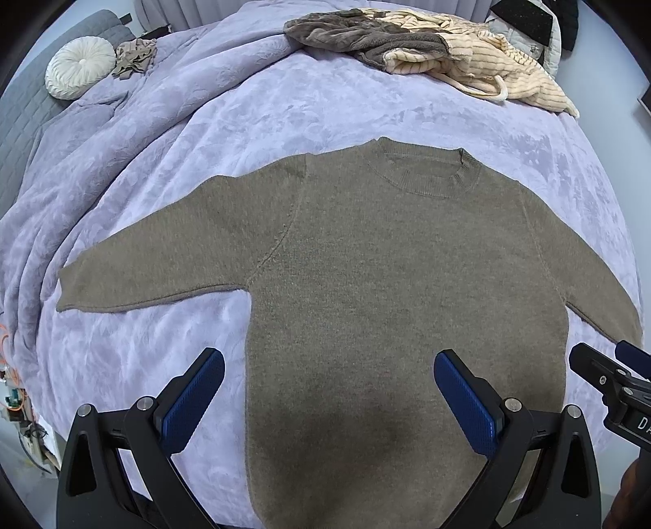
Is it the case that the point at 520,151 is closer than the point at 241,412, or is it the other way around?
the point at 241,412

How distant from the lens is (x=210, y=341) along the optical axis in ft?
0.811

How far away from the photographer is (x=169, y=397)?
2.75 inches

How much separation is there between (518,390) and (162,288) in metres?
0.447

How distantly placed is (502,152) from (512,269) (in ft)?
0.712

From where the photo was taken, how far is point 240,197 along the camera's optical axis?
0.942ft

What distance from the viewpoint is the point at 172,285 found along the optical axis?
0.265 metres

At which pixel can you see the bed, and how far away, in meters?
[326, 118], 0.331 meters

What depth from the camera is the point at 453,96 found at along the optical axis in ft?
1.121

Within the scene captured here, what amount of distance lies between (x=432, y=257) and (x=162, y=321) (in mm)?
326

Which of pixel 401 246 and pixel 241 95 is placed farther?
pixel 241 95

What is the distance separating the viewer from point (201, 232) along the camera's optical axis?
0.281 m

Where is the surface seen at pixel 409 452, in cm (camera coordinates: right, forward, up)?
(8.3, 19.7, -17.6)

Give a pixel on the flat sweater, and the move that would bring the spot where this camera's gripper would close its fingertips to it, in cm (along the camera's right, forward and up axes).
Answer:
[399, 293], offset (7.5, 12.2, 1.7)

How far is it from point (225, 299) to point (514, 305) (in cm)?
34.1

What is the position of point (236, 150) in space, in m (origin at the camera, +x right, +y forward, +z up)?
(-0.135, 0.321, 0.187)

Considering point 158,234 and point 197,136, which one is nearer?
point 158,234

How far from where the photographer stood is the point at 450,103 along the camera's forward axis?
32.6cm

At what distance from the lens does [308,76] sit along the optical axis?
37.6 cm
